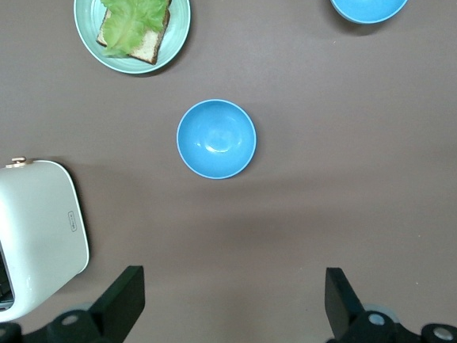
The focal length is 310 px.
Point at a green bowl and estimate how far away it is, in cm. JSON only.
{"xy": [89, 8], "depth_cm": 52.6}
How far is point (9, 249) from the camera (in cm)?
42.9
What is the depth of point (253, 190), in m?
0.58
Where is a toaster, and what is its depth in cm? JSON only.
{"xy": [44, 251], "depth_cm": 47.8}
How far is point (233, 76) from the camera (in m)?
0.55
